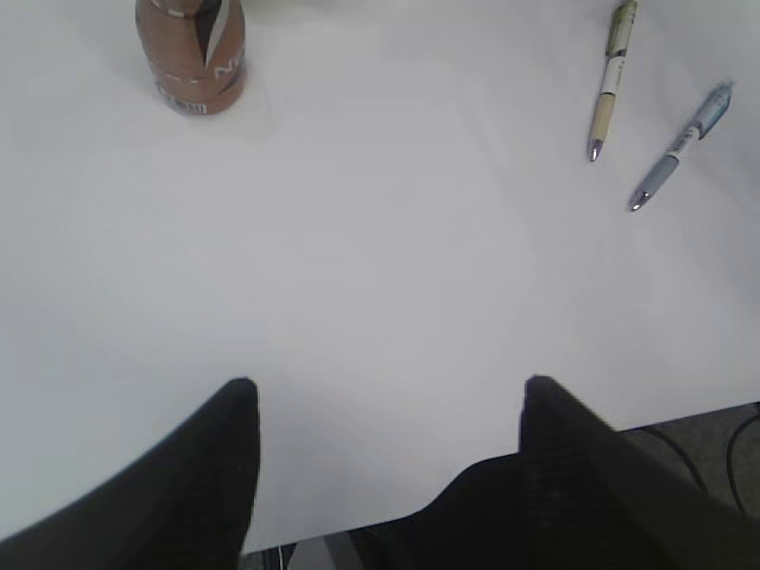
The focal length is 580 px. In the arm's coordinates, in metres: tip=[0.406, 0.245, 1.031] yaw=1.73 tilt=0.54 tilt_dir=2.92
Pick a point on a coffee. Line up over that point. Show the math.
Coffee: pixel (190, 54)
Spot straight below the gripper: (297, 367)
Error right in the image: about -0.066 m
Error up in the image: about 0.165 m
Image right, in the arm's axes = (cos(yaw), sin(yaw)) = (cos(1.73), sin(1.73)) = (-0.159, 0.987)
Image up, in the arm's axes = (-sin(yaw), cos(yaw)) = (-0.987, -0.159)
Move = error right * image right + error up * image up = -0.066 * (-0.159, 0.987) + 0.165 * (-0.987, -0.159) = (-0.152, -0.091) m
New position = tip + move = (0.406, 0.245) + (-0.152, -0.091) = (0.254, 0.154) m
Distance to move = sqrt((-0.152)^2 + (-0.091)^2) = 0.177 m
Lined up to begin with (within 0.02 m)? 0.177 >= 0.02, so no
